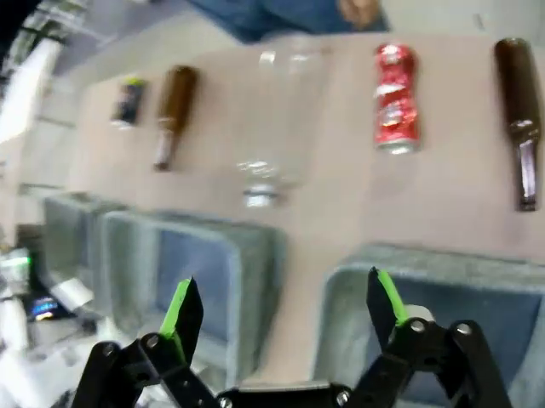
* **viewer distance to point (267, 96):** 449 millimeters.
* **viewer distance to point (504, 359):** 259 millimeters.
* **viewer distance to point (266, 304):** 398 millimeters.
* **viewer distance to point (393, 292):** 121 millimeters.
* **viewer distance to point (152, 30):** 1929 millimeters.
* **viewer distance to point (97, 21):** 2527 millimeters.
